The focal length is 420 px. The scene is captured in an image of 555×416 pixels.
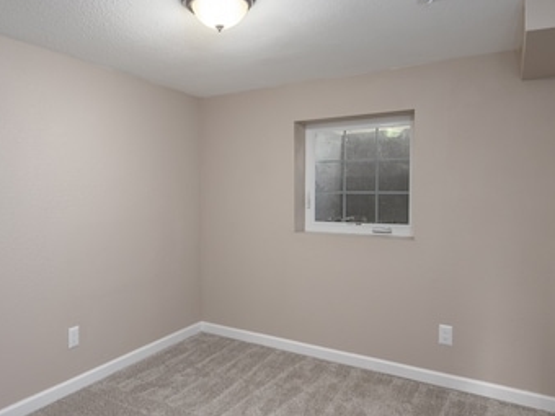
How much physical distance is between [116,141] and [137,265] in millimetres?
982

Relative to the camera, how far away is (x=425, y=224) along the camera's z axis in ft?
10.1

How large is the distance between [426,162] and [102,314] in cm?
253

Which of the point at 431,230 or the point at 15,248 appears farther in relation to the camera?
the point at 431,230

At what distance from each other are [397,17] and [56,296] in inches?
102

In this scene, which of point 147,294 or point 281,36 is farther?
point 147,294

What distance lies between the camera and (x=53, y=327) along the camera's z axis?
252 centimetres

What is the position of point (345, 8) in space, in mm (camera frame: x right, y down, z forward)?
(319, -991, 2088)

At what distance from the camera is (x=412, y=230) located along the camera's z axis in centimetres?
319

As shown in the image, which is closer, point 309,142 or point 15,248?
point 15,248

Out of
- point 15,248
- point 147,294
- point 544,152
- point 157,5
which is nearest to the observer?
point 157,5

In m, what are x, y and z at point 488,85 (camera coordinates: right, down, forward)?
(1.33, -0.80, 2.86)

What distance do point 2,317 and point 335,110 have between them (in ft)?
8.82

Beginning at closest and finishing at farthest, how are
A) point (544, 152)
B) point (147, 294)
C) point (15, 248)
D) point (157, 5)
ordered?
1. point (157, 5)
2. point (15, 248)
3. point (544, 152)
4. point (147, 294)

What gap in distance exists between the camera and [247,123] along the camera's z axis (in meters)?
3.65

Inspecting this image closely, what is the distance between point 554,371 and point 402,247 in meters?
1.09

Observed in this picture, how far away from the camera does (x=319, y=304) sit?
344cm

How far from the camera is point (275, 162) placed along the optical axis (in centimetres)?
356

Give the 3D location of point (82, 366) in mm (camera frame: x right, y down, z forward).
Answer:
(-1340, 1074, 2728)

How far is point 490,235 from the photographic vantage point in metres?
2.90

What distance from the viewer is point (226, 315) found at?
3824 millimetres

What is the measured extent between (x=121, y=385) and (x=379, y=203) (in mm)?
2311

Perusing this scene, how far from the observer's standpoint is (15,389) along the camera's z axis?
2310mm
